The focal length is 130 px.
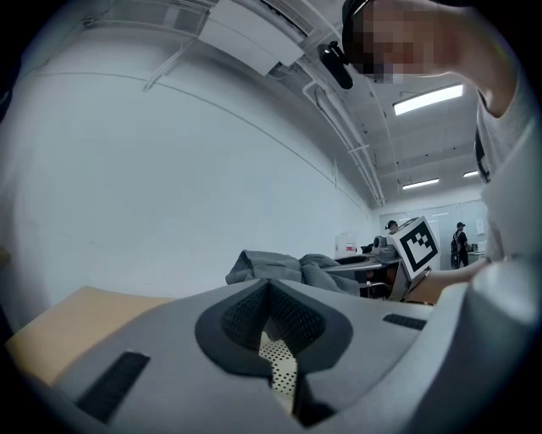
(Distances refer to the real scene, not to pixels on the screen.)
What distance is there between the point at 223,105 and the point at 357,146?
2.287 m

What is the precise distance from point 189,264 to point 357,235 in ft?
10.959

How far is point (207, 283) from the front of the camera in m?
0.693

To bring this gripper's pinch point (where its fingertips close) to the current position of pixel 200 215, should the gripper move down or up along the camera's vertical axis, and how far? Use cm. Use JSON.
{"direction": "up", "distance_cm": 5.7}

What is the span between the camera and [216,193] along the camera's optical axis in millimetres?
810

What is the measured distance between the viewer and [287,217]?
1.213 meters

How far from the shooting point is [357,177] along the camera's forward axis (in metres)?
3.390

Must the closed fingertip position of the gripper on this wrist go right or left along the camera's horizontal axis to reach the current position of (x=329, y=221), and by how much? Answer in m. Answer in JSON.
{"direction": "right", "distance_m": 0.849}

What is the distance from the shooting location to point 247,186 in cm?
97.3

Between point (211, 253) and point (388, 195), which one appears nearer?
point (211, 253)

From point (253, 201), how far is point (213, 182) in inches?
12.99

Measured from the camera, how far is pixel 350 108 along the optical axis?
1.878m

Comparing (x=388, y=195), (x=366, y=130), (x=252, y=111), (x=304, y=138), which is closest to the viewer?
(x=252, y=111)

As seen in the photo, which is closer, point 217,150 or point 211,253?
point 211,253

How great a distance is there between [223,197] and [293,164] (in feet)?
3.054

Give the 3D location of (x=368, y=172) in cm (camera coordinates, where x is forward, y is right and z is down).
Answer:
(255.0, 236.8, -105.4)

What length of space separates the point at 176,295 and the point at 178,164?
2.578ft

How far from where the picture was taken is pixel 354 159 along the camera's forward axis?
2186 millimetres

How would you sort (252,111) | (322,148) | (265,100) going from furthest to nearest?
(322,148), (265,100), (252,111)

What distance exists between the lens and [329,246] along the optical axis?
1.712m

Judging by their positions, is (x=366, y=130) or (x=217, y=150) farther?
(x=366, y=130)

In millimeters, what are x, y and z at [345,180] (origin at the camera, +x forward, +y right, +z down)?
(2604, 1715, -821)

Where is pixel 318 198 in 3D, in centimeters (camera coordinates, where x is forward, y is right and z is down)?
(164.0, 63.6, -23.3)

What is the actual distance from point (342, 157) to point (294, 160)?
7.000 feet

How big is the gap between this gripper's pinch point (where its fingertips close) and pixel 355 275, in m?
0.132

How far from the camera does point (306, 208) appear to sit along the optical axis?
56.69 inches

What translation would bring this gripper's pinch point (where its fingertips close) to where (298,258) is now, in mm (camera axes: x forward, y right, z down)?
(1138, 278, 373)
